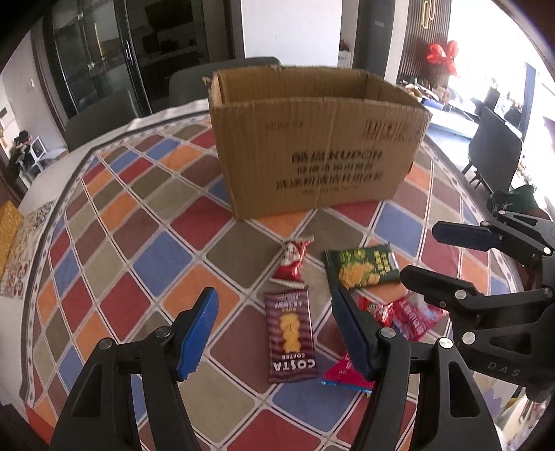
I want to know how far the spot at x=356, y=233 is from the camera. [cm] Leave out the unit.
25.0
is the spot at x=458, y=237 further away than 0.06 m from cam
yes
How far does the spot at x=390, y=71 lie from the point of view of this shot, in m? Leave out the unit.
1.674
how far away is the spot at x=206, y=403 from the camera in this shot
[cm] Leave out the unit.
14.8
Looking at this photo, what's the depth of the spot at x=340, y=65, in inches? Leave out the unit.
95.5
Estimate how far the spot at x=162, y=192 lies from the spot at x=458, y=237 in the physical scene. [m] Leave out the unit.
0.373
